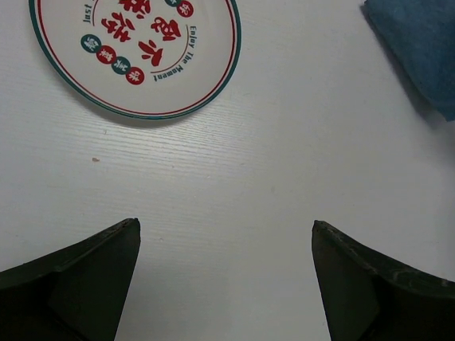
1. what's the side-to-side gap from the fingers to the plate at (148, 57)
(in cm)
I'd say 8.7 centimetres left.
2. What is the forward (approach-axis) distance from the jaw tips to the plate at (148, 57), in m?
Around 0.233 metres forward.
